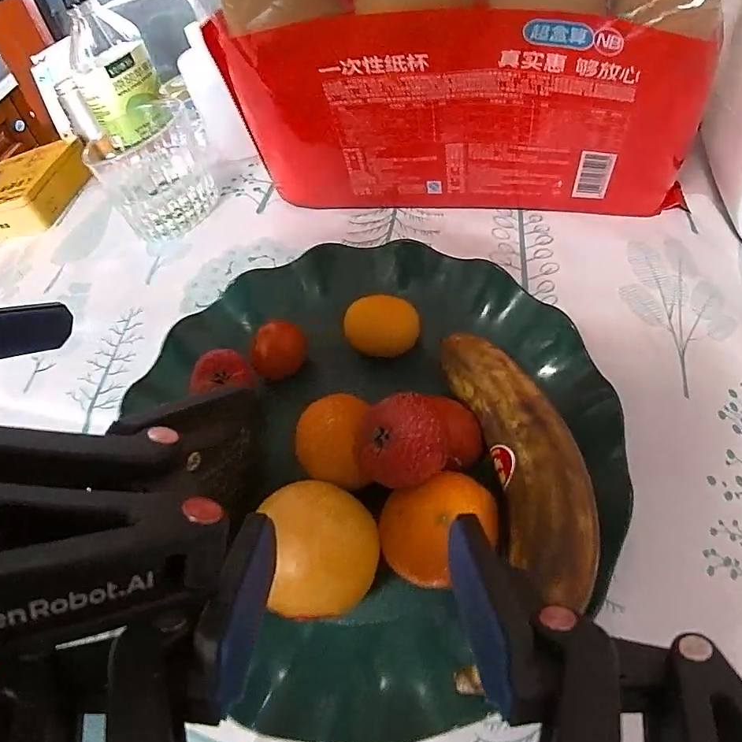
- If the robot visits the small red tomato at x=278, y=354 first and then the brown banana, which way does it travel between them, right or left?
A. right
B. left
- A. right
- Would choosing the brown banana be an error if the request was for whichever of the brown banana and the small red tomato at x=278, y=354 is further right in the image?
A. no
B. yes
- A. no
